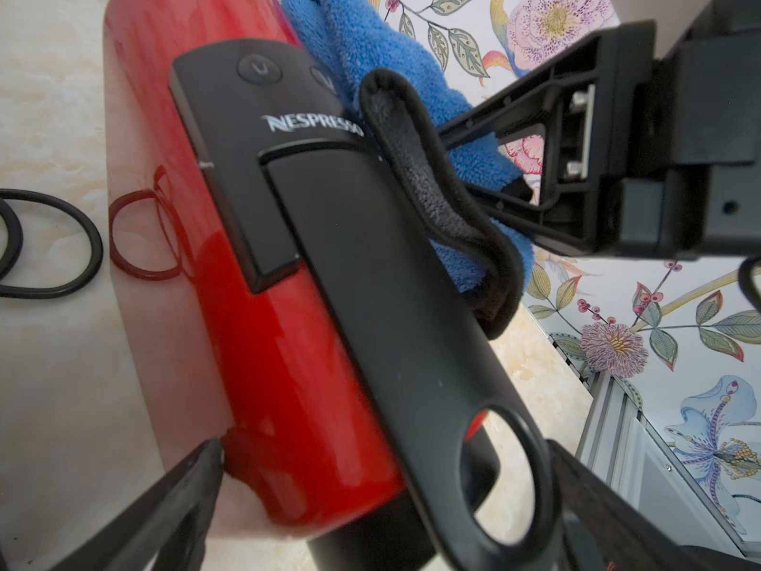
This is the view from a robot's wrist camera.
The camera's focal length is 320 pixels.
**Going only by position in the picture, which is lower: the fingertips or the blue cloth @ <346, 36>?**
the fingertips

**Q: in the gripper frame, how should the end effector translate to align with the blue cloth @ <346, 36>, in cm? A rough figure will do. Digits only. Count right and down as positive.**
[-1, -11]

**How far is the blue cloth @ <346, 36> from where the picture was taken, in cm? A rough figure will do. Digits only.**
12

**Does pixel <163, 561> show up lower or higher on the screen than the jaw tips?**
lower

